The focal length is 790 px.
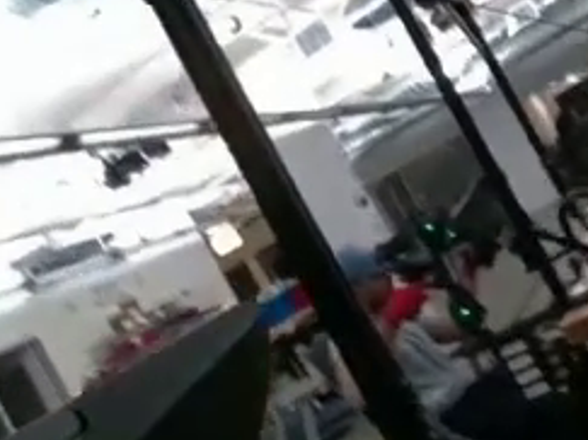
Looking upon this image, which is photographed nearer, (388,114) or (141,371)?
(141,371)

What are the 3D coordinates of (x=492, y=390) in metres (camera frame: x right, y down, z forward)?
(0.562, 0.482, 2.177)

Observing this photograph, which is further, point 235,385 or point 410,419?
point 410,419

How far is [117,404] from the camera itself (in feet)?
0.252

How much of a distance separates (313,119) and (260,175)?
162.49 inches

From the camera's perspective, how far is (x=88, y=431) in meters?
0.071

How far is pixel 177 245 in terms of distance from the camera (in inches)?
212.46

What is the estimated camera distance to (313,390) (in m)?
4.306

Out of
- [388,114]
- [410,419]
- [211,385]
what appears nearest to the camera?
[211,385]

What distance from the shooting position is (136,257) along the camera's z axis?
210.03 inches

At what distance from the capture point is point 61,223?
5.262 metres

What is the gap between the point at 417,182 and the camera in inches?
190.24

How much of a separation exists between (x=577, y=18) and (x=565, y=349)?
11.419ft

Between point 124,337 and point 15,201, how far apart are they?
1087 millimetres

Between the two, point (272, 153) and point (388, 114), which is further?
point (388, 114)

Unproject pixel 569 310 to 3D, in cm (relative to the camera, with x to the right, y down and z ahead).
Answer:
(72.7, 24.0, 199.9)

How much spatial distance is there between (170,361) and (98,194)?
5345 millimetres

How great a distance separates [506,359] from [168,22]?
5.141 ft

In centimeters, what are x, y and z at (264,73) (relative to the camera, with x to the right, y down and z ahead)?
(-16.6, -91.6, 496.6)

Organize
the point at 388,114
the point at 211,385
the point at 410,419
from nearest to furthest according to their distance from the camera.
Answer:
1. the point at 211,385
2. the point at 410,419
3. the point at 388,114

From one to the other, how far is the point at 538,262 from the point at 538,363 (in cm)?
27.8

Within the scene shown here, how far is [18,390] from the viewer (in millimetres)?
5034

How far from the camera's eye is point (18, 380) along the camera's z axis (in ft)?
16.557
